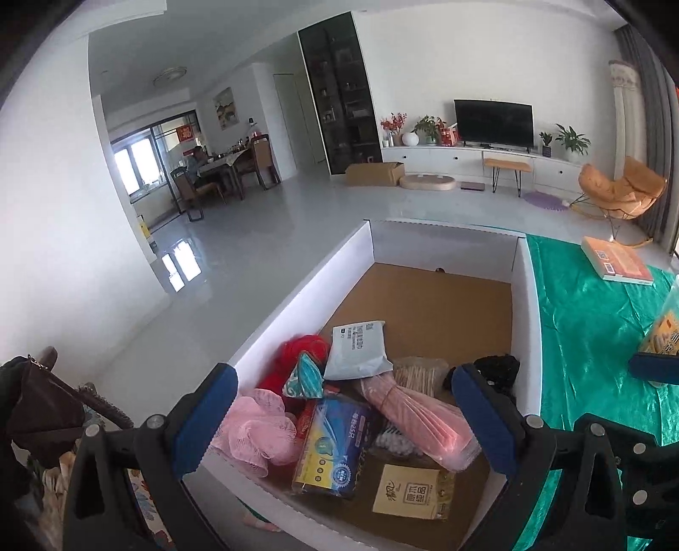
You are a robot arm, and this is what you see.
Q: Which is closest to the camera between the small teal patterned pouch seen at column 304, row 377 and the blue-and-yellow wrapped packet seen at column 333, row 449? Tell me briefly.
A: The blue-and-yellow wrapped packet is closer.
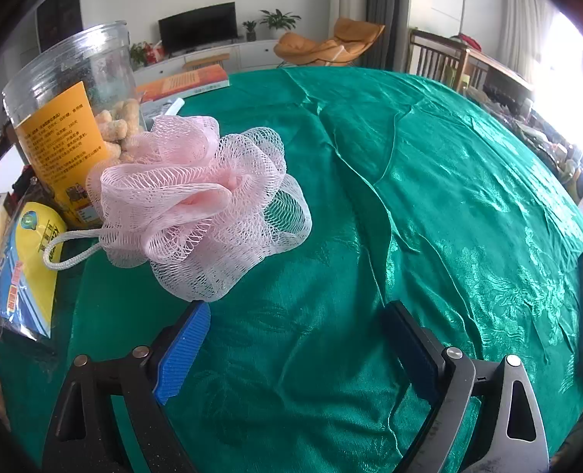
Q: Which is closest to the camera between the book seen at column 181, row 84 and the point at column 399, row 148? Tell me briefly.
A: The point at column 399, row 148 is closer.
